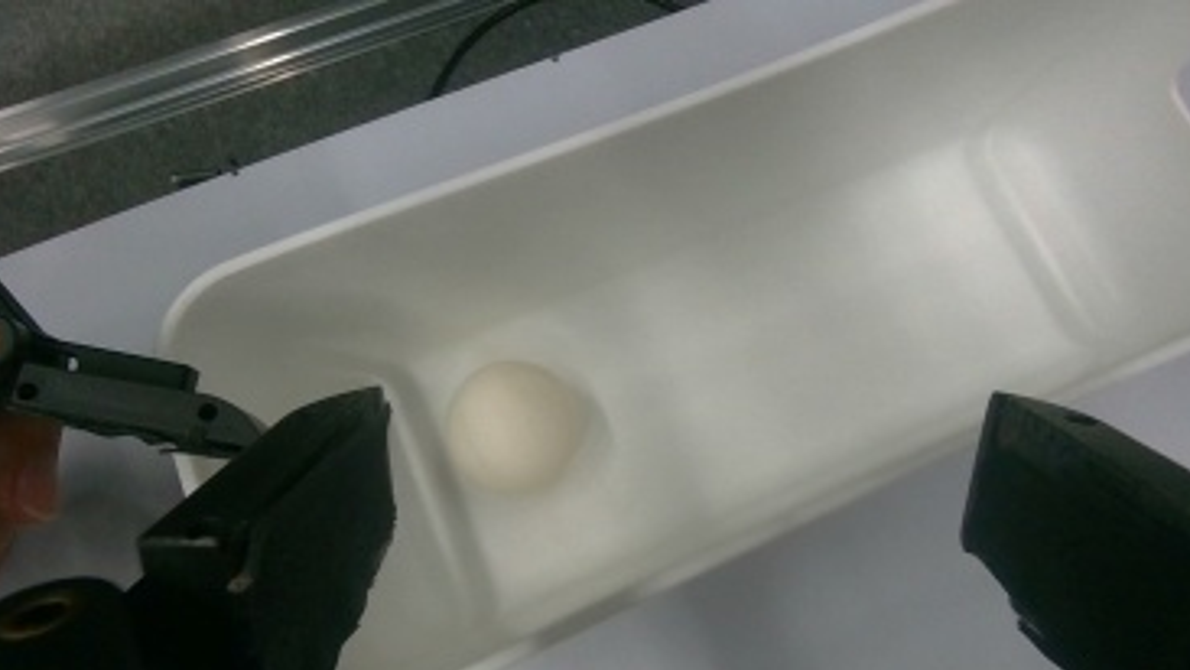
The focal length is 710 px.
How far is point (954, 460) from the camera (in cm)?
23.7
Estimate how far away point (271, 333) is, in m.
0.179
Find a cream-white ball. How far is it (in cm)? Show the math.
Location: (518, 414)
Endpoints: (455, 398), (574, 458)
Span in pixels = √((574 - 455)² + (458 - 398)²) = 133 px
True span ≈ 4.5 cm
Depth = focal length · true span / span in pixels = 710 · 4.5 / 133 = 24.0 cm
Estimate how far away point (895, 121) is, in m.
0.218
